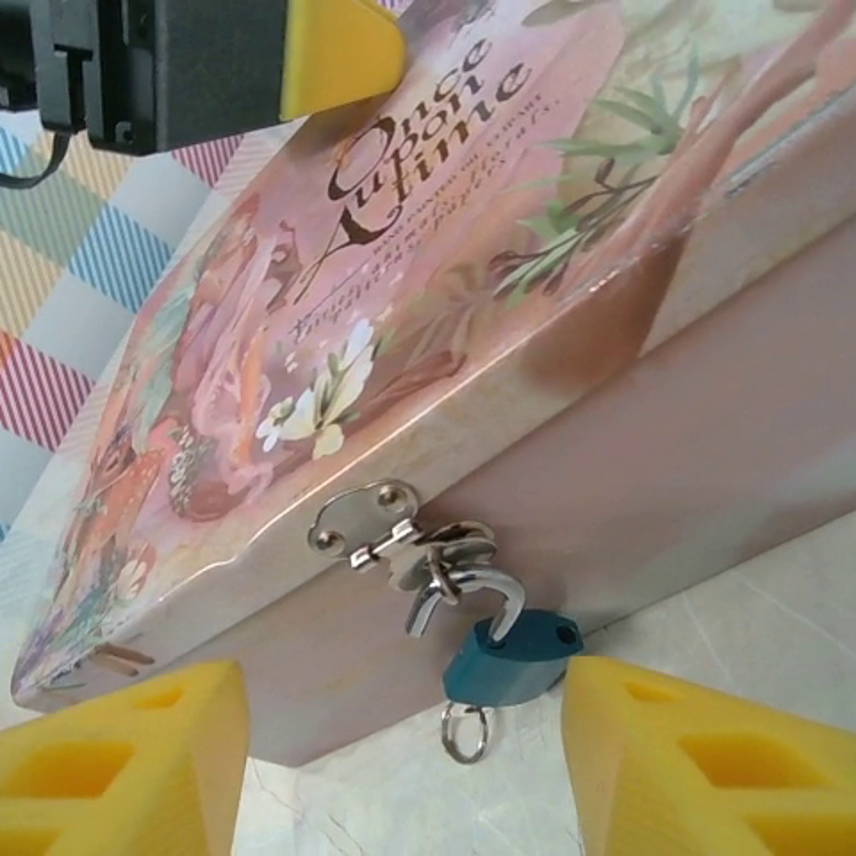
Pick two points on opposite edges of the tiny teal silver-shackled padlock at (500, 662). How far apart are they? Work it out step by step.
True size ≈ 3.1 cm
Endpoints: (442, 676), (582, 643)
Size in pixels = √((582 - 442)² + (676 - 643)²) = 144 px
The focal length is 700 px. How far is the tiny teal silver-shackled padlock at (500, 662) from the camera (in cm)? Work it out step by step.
Distance = focal length · true size / size in pixels = 700 · 3.1 / 144 = 15.1 cm
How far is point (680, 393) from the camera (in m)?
0.11
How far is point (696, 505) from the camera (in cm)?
13.0
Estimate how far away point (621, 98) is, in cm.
11.0
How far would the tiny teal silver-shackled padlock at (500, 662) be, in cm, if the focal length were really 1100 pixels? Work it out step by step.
Distance = focal length · true size / size in pixels = 1100 · 3.1 / 144 = 23.7 cm
